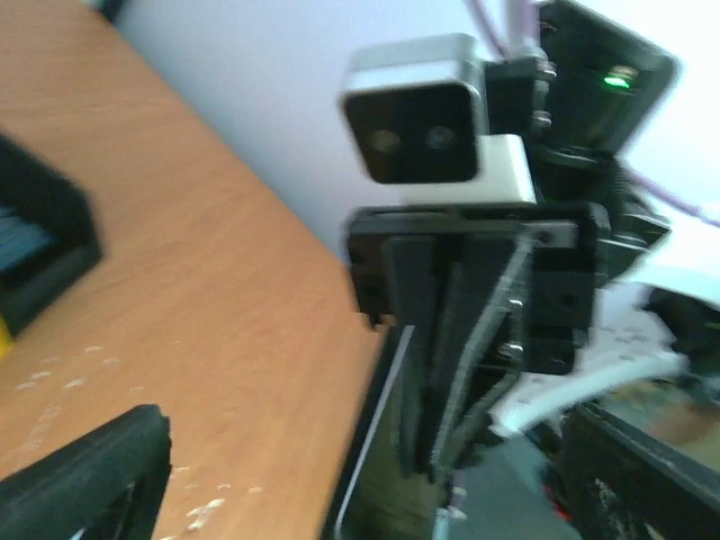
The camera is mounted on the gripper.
**Is the spot at pixel column 696, row 469 at less than 130 millimetres from the camera?**
Yep

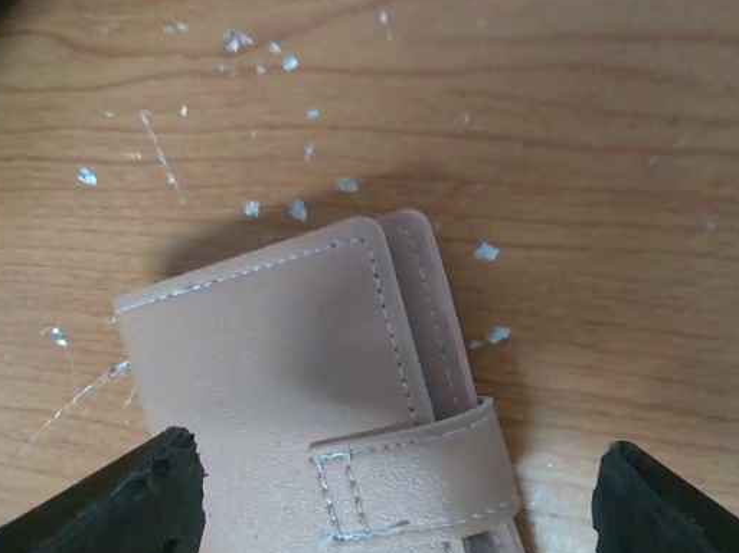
**Is the spot at pixel column 270, row 513 at less than 90 millimetres from the camera?**
Nope

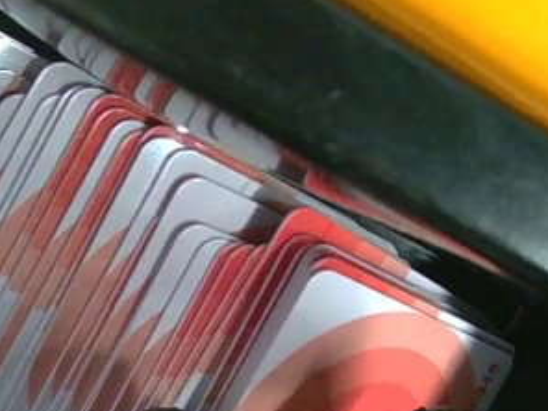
**Is the spot at pixel column 73, row 100 at less than 51 millimetres from the camera?**
Nope

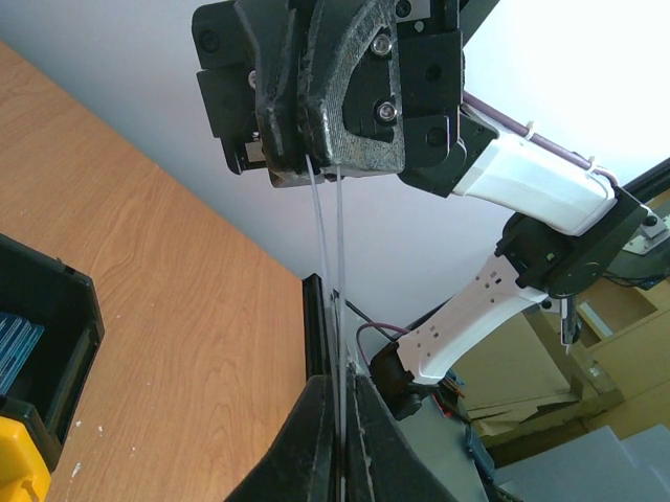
**Is the spot at pixel column 602, row 336 at less than 4400 millimetres from the camera?**
Yep

